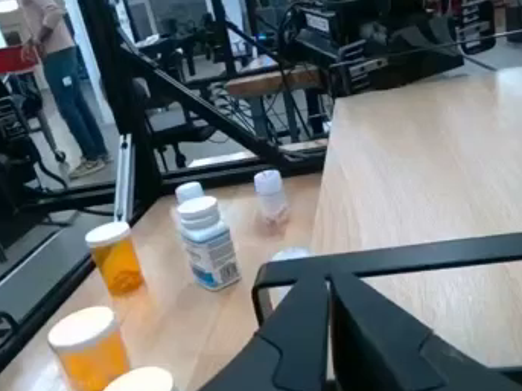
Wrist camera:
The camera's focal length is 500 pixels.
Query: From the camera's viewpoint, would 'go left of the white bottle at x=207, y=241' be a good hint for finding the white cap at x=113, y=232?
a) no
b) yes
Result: b
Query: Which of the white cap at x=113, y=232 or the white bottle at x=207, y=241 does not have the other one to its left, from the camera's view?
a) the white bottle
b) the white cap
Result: b
